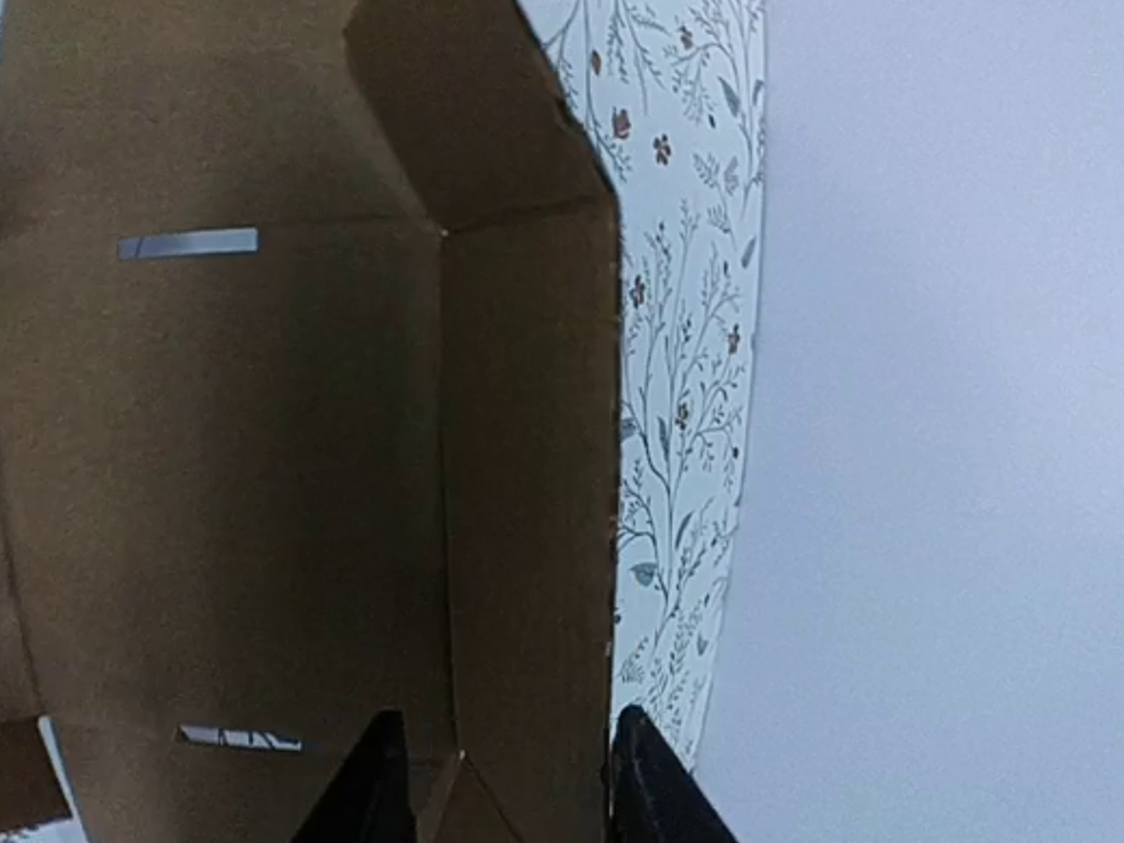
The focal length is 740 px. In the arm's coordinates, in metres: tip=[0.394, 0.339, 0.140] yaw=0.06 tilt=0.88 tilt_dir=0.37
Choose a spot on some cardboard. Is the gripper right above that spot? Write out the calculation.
Cardboard: pixel (288, 489)
Spot straight below the gripper: (204, 556)
Error right in the picture ≈ 0.016 m
Error up in the picture ≈ 0.015 m
Picture right, in the arm's axes = (cos(yaw), sin(yaw)) = (cos(0.06), sin(0.06)) = (0.998, 0.060)
Picture up, in the arm's axes = (-sin(yaw), cos(yaw)) = (-0.060, 0.998)
Move = error right * picture right + error up * picture up = 0.016 * (0.998, 0.060) + 0.015 * (-0.060, 0.998) = (0.015, 0.016) m
New position = tip + move = (0.394, 0.339) + (0.015, 0.016) = (0.409, 0.355) m
Length of the move = sqrt(0.015^2 + 0.016^2) = 0.022 m
Lined up (within 0.02 m)? 0.022 >= 0.02, so no
